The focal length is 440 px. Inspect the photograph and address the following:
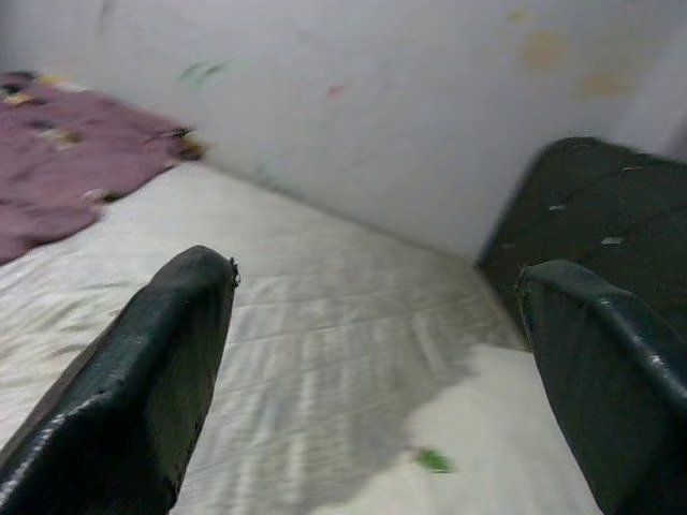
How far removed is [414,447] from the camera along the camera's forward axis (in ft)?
1.67

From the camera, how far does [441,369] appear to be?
901mm

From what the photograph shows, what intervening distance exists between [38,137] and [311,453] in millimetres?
1014

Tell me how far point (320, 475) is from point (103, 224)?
66.5 cm

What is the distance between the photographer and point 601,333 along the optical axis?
71 mm

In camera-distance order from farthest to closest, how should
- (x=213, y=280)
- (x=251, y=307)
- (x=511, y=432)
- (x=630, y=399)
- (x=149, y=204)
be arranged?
(x=149, y=204) > (x=251, y=307) > (x=511, y=432) > (x=213, y=280) > (x=630, y=399)

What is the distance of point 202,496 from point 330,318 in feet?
1.53

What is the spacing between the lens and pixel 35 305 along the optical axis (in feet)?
2.08

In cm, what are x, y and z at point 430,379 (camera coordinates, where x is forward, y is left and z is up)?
(85.5, -17.1, -24.5)

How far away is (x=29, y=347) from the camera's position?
1.864 feet

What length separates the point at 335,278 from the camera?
1.08 metres

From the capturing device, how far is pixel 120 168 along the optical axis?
1.11 meters

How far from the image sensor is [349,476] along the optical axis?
58.1 centimetres

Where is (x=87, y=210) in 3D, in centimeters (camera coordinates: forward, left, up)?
(89.4, 52.6, 8.9)

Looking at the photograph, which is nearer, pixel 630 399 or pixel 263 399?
pixel 630 399

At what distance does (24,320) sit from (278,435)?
386 millimetres
